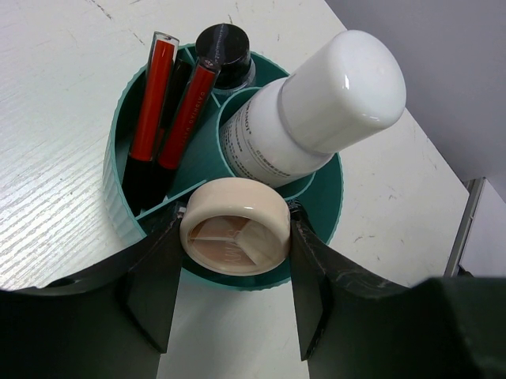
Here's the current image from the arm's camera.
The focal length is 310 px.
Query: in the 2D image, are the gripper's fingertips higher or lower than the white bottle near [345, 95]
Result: Lower.
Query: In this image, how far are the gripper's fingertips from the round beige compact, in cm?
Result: 1.1 centimetres.
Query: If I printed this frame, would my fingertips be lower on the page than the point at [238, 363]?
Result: Nope.
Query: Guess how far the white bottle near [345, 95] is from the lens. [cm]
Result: 9.5 centimetres.
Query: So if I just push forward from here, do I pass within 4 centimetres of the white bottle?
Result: Nope.
